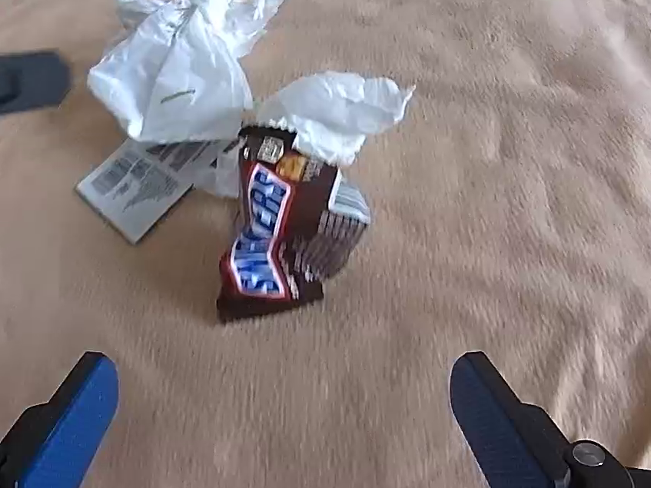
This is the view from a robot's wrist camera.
Input: What width must the gripper clear to close on the crumpled white tissue at (339, 108)?
Output: roughly 4.5 cm
Input: Tell me the distance between the camera and the tan blanket at (447, 101).
Output: roughly 21.5 cm
Input: Find the printed paper leaflet and give the pixel.
Output: (137, 177)
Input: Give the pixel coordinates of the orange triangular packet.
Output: orange triangular packet not found
Input: Locate a white plastic bag with one point.
Output: (177, 65)
